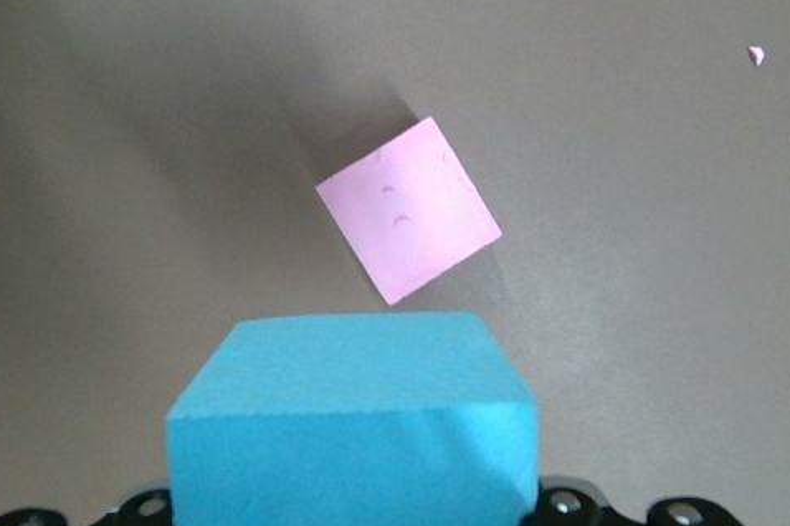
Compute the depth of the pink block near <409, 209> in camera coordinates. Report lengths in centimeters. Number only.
28.0

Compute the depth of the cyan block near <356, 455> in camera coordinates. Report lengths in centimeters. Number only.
9.7

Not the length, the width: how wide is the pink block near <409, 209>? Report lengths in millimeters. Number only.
60

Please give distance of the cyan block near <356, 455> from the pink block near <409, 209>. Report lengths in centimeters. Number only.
18.7

